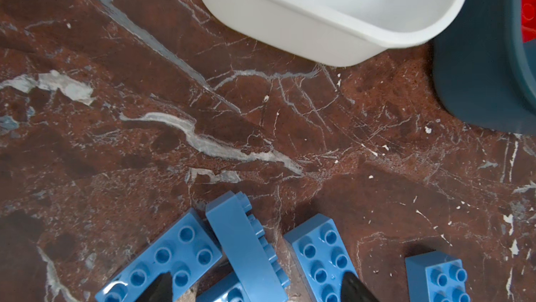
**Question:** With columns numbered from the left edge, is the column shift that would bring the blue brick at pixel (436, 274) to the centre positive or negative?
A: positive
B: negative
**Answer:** B

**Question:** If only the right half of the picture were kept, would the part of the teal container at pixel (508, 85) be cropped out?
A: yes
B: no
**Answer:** B

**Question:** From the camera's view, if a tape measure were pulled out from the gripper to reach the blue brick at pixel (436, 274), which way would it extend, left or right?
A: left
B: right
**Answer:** B

